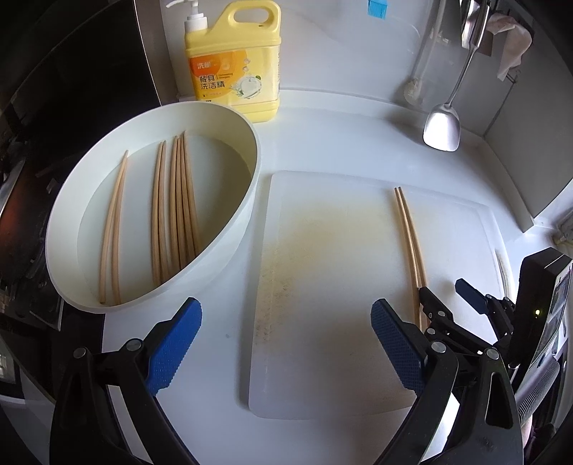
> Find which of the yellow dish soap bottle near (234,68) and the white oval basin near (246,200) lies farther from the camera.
the yellow dish soap bottle
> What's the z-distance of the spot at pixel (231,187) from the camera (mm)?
240 mm
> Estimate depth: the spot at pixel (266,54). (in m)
0.225 m
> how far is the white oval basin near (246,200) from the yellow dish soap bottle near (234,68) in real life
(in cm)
22.9 cm
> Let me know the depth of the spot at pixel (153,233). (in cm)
20.5 cm
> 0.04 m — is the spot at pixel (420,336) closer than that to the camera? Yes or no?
no
